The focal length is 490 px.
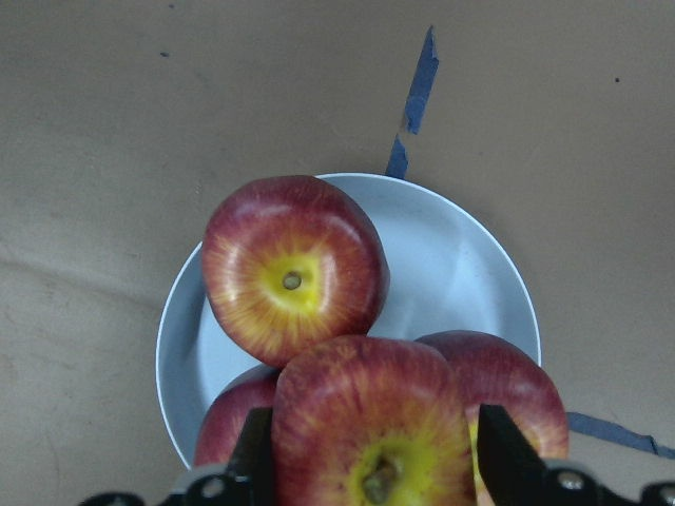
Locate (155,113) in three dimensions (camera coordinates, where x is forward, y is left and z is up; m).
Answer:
(0.244, 0.094, 0.068)

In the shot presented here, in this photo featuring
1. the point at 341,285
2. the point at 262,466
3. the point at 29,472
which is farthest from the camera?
the point at 29,472

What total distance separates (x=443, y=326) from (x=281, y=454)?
0.14 metres

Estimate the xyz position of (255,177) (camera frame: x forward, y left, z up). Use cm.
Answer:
(24.5, 4.4, 3.6)

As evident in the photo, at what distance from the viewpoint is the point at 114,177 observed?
24.5cm

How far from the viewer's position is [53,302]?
0.813ft

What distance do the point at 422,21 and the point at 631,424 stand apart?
23.1cm

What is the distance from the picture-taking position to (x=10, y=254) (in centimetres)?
24.7

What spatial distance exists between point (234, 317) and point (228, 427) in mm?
46

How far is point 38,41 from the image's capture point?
0.793 feet

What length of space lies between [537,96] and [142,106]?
197 millimetres

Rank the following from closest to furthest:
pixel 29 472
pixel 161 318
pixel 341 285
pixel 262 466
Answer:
pixel 262 466 < pixel 341 285 < pixel 161 318 < pixel 29 472

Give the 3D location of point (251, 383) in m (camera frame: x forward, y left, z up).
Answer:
(0.202, 0.038, -0.055)

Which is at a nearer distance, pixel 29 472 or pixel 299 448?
pixel 299 448

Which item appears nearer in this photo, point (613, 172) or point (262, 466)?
point (262, 466)

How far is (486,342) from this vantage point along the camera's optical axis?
0.20 metres

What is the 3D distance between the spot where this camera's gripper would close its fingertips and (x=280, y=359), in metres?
0.05

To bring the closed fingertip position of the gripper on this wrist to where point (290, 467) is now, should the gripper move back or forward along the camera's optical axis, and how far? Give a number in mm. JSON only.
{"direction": "back", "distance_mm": 39}

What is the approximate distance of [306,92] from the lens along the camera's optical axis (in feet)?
0.80

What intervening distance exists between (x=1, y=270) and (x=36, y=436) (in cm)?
8.8

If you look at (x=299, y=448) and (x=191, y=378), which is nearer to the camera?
(x=299, y=448)

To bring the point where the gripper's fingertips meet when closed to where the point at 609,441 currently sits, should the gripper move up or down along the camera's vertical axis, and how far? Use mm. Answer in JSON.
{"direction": "down", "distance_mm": 39}

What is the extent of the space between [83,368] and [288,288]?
142 millimetres

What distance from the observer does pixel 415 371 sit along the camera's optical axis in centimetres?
13.3

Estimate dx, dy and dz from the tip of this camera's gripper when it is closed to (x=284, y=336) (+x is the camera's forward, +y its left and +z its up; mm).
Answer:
(19, 33, 28)

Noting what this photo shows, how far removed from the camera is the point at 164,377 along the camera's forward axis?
23.3 cm

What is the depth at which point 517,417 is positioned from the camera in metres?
0.18
